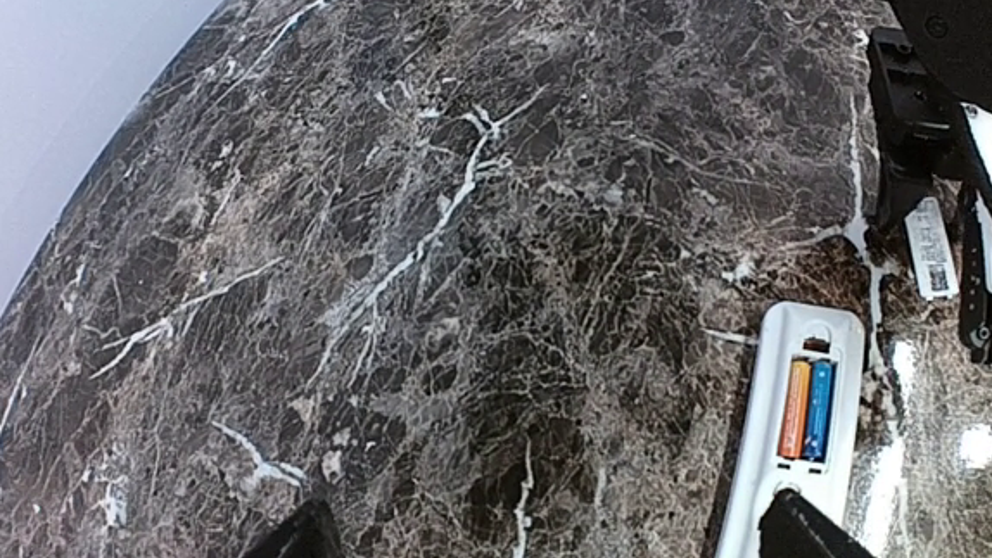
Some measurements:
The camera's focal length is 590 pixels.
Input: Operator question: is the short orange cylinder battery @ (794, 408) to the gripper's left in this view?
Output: no
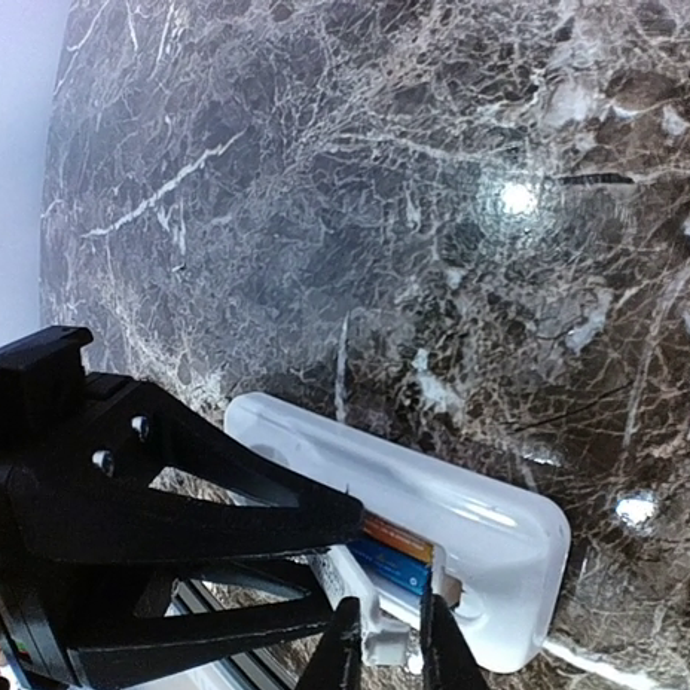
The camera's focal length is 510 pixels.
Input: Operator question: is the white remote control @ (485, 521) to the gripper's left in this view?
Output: no
